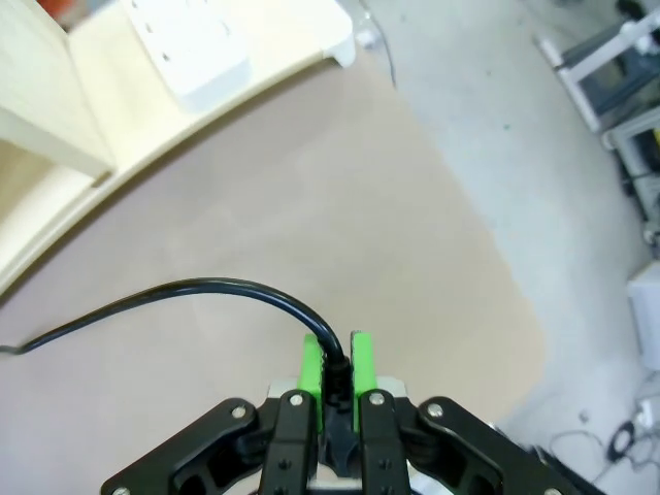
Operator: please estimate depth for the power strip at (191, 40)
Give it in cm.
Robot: Close to 24.9 centimeters.
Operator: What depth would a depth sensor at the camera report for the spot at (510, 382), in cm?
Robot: It's roughly 35.5 centimeters from the lens.
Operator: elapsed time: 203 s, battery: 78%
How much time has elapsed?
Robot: 203 s
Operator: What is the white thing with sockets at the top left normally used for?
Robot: Plugging in electrical devices
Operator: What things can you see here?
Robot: I can see a black and green gripper, a black cable, a white power strip, pale wooden furniture, a grey floor and some metal frames.
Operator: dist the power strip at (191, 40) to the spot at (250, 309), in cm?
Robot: ~24.0 centimeters
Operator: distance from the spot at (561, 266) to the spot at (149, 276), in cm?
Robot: roughly 150.6 centimeters
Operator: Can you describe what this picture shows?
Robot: A black gripper with bright green finger pads holds a black cable above a tan surface, with a pale wooden piece of furniture and a white power strip at the upper left.
